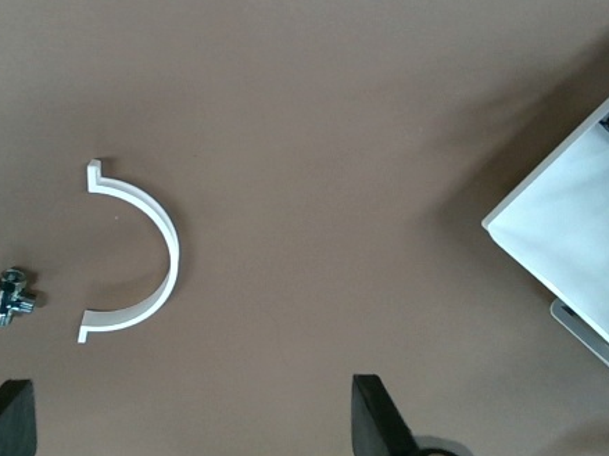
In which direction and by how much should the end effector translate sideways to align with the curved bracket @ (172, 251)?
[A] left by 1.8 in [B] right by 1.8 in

A

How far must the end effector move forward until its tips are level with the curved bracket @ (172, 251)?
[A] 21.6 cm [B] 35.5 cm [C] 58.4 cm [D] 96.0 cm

B

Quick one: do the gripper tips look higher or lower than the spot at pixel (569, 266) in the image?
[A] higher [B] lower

B

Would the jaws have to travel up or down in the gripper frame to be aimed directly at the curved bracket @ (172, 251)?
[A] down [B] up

A

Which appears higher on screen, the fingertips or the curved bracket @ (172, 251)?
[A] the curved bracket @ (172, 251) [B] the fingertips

A

